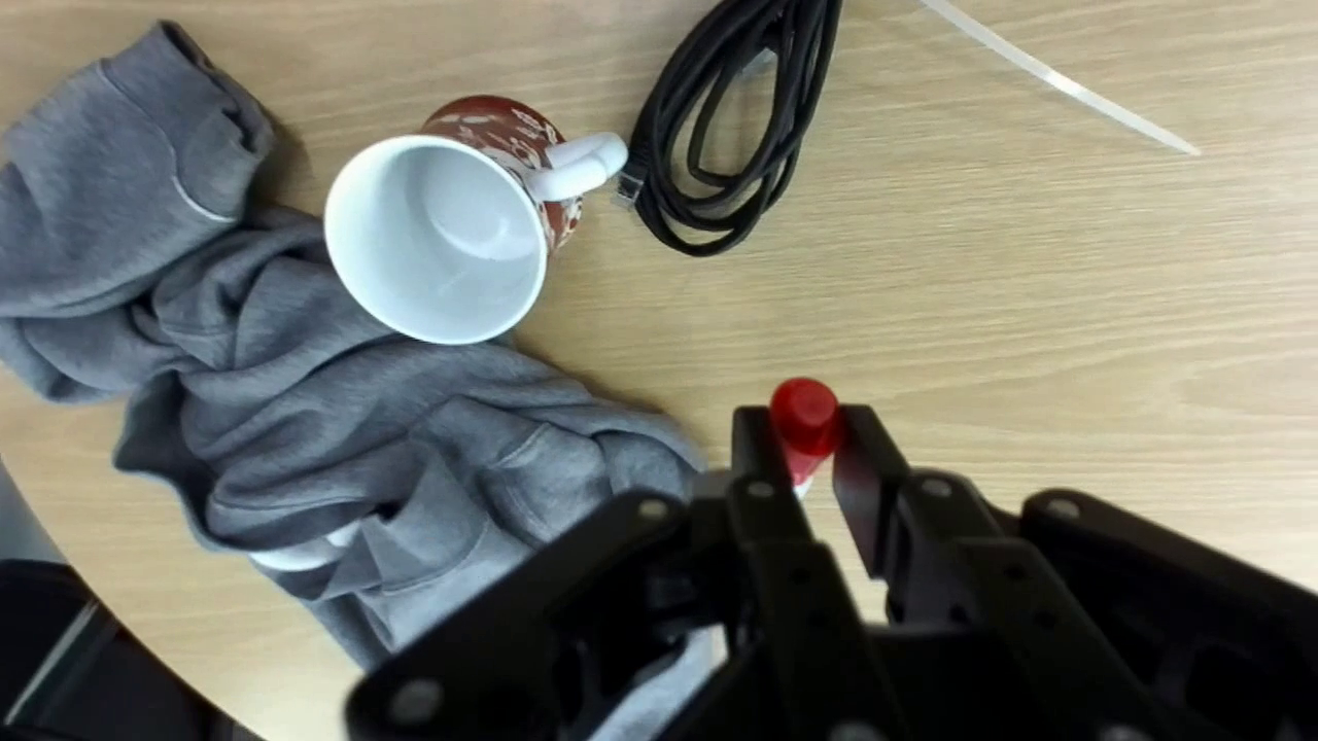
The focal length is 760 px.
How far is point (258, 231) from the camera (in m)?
0.394
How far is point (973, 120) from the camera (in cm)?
36.2
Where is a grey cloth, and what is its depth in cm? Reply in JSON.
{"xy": [373, 456], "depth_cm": 39.8}
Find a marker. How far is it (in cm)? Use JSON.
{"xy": [803, 404], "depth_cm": 16.4}
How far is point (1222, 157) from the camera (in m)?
0.361
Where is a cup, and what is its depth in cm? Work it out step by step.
Pixel: (455, 197)
Opposite edges: (382, 321), (523, 104)
Size in pixels = sqrt((523 - 382)^2 + (321 - 104)^2) = 259 px
Real size: about 12.6 cm
Depth = focal length * real size / size in pixels = 760 * 12.6 / 259 = 37.0 cm
